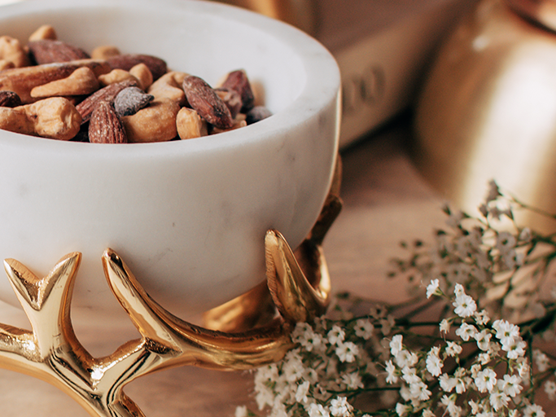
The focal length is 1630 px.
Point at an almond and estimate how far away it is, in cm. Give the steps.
Pixel: (54, 51)
Endpoints: (28, 47), (88, 55)
Size in the image = sqrt((88 - 28)^2 + (55 - 47)^2) = 61 px
Real size ≈ 1.9 cm
Distance = focal length * real size / size in the image = 1630 * 1.9 / 61 = 50.8 cm
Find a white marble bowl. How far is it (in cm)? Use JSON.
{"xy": [119, 184], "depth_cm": 44.5}
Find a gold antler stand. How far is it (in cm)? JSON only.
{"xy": [64, 353], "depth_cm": 47.0}
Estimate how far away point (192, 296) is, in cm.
47.4
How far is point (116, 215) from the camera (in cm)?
44.9
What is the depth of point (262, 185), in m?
0.46
